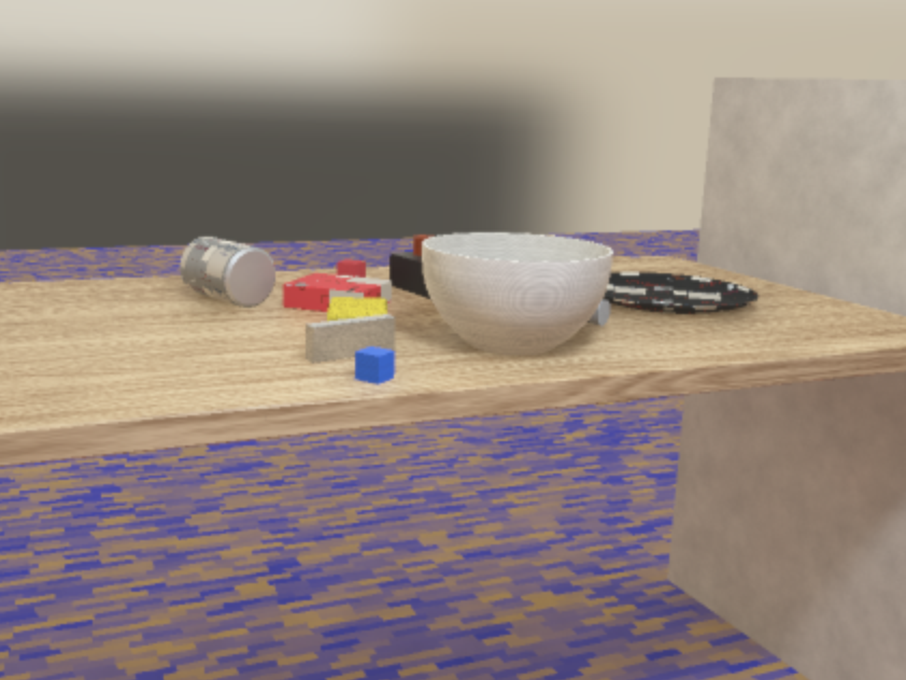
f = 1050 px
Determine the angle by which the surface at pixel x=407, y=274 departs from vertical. 0°
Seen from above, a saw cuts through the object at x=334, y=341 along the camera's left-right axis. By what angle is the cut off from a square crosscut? 51°
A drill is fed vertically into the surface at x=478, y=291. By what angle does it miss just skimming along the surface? 11°
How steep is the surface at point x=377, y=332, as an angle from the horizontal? 89°
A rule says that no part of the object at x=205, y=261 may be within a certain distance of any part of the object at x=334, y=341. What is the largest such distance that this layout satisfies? 9.3 inches
